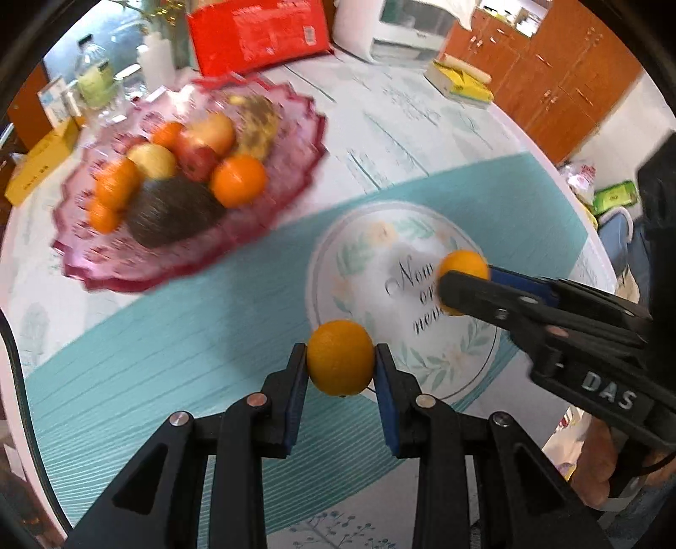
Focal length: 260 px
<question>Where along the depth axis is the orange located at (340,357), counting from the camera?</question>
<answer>0.104 m</answer>
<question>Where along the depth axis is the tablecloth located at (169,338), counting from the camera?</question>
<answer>0.177 m</answer>
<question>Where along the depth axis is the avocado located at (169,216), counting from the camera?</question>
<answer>0.155 m</answer>
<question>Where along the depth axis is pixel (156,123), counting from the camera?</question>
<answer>0.209 m</answer>
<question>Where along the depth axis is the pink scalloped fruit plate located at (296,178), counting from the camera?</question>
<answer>0.170 m</answer>
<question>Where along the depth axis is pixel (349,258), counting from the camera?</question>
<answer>0.228 m</answer>
